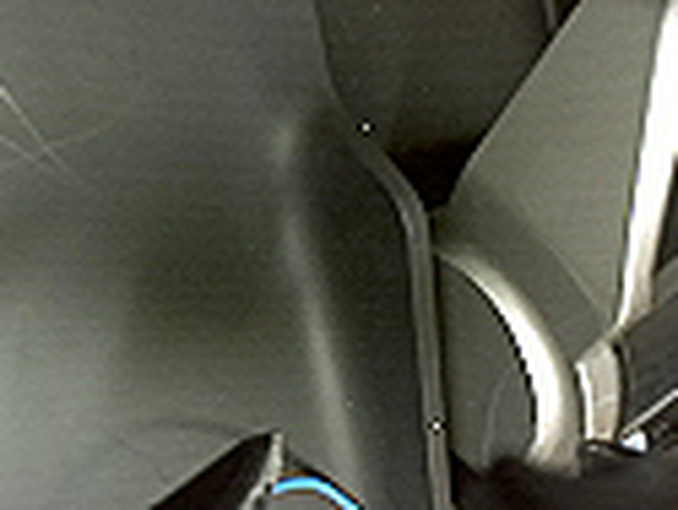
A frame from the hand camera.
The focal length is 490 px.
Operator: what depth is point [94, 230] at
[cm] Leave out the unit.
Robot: 17.5
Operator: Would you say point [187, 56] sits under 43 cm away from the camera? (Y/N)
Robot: Y
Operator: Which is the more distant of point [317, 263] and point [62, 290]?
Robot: point [317, 263]
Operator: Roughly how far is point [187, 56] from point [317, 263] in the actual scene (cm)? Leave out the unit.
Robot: 9.6
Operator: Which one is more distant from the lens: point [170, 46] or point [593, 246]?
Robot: point [170, 46]
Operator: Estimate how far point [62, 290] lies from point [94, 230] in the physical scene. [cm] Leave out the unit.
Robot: 2.4
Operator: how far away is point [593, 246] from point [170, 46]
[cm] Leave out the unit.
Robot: 16.5
